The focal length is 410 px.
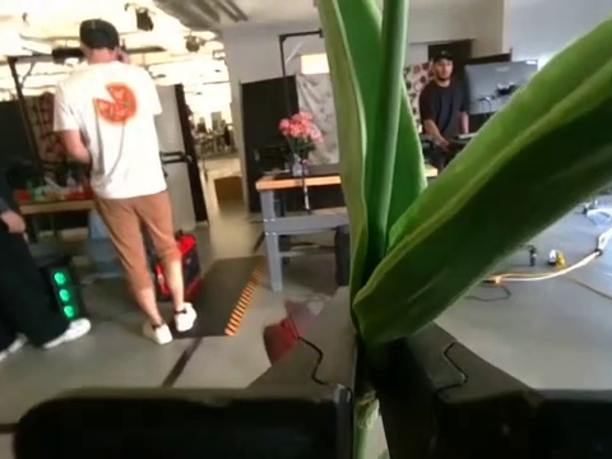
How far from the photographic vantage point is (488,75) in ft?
8.567

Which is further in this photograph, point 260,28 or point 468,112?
point 260,28

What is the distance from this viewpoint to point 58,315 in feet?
8.458

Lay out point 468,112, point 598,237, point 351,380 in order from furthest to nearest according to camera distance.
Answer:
point 598,237 → point 468,112 → point 351,380

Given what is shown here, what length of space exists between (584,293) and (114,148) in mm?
2881

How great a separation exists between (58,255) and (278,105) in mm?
2690

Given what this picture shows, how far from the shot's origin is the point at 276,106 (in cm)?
451.4

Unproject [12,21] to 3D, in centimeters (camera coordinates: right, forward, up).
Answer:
(-274.6, 402.1, 195.5)

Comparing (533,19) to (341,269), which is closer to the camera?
(341,269)

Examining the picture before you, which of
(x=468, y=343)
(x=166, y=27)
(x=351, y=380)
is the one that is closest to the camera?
(x=351, y=380)

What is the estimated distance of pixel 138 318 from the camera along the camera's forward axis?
2785 mm

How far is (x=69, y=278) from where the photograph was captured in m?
2.689

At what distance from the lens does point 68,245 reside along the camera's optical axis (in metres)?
2.849

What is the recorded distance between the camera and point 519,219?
0.060 metres

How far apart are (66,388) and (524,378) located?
220.6cm

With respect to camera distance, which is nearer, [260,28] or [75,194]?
[75,194]

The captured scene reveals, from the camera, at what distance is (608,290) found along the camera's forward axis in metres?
2.519

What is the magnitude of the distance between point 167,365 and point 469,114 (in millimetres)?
2427

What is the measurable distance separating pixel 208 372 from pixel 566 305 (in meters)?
2.125

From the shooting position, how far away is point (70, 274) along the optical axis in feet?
8.870

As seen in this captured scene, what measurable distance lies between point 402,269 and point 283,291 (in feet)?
9.688

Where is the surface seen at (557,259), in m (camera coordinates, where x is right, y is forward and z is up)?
(1.895, 2.973, -0.225)

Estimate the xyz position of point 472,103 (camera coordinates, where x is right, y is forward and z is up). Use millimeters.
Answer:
(1104, 2666, 831)
